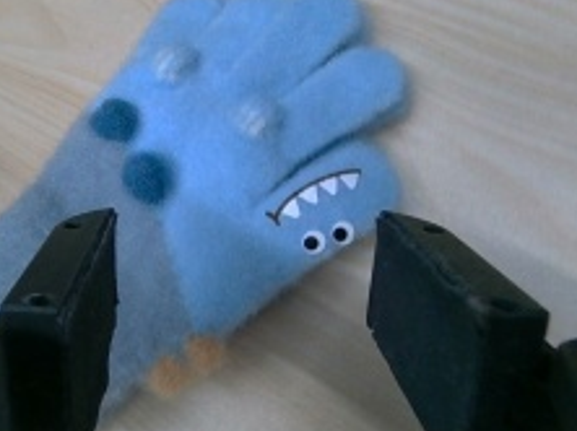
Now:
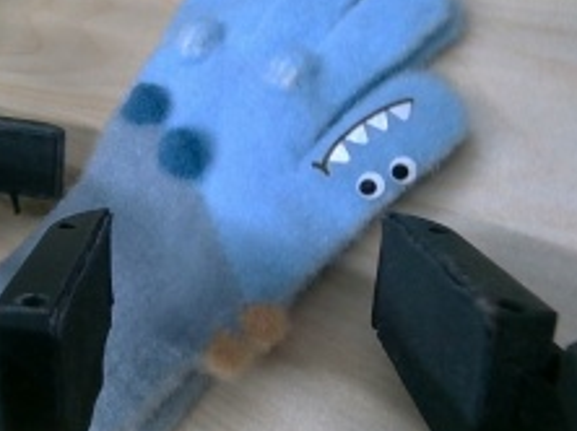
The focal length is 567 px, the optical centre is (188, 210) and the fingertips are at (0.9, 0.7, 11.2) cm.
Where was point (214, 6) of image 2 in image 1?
[190, 29]
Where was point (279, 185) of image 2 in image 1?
[235, 227]
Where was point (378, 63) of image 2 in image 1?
[335, 129]
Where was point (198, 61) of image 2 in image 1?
[172, 86]
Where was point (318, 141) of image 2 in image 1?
[274, 192]
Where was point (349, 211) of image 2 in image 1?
[292, 262]
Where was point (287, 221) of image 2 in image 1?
[238, 263]
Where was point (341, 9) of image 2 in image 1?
[310, 67]
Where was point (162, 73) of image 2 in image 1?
[134, 91]
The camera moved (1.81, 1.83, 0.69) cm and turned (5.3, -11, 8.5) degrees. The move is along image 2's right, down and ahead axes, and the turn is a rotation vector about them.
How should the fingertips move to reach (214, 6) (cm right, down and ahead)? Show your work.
Same point in image 1: (190, 29)
Lens distortion: small
With the camera's turn undone = (190, 29) rotated by (-5.3, 11, -8.5) degrees = (276, 77)
Parallax in y = 77 − 6 = 71 px
Pixels from centre = 77 − 210 = -133 px
Depth = (focal length × move down − pixels from centre × move ahead) ÷ parallax = (567 × 1.83 − (-133) × 0.69) ÷ 71 = (1037.61 − (-91.77)) ÷ 71 = 1129.38 ÷ 71 = 15.9 cm
Right of the camera = (x − centre x) × depth ÷ focal length = (214 − 188) × 15.9 ÷ 567 = 0.7 cm
Down from the camera = (y − centre y) × depth ÷ focal length = (6 − 210) × 15.9 ÷ 567 = -5.7 cm
From the fingertips = (right, down, depth) − fingertips = (0.7, -5.7, 15.9) − (0.9, 0.7, 11.2) = (-0.2, -6.4, 4.7) cm
Between the fingers? no
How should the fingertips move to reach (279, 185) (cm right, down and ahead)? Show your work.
Same point in image 1: (235, 227)
Lens distortion: small
With the camera's turn undone = (235, 227) rotated by (-5.3, 11, -8.5) degrees = (354, 266)
Parallax in y = 266 − 185 = 81 px
Pixels from centre = 266 − 210 = 56 px
Depth = (focal length × move down − pixels from centre × move ahead) ÷ parallax = (567 × 1.83 − 56 × 0.69) ÷ 81 = (1037.61 − 38.64) ÷ 81 = 998.97 ÷ 81 = 12.3 cm
Right of the camera = (x − centre x) × depth ÷ focal length = (279 − 188) × 12.3 ÷ 567 = 2.0 cm
Down from the camera = (y − centre y) × depth ÷ focal length = (185 − 210) × 12.3 ÷ 567 = -0.5 cm
From the fingertips = (right, down, depth) − fingertips = (2.0, -0.5, 12.3) − (0.9, 0.7, 11.2) = (1.1, -1.2, 1.1) cm
Between the fingers? maybe
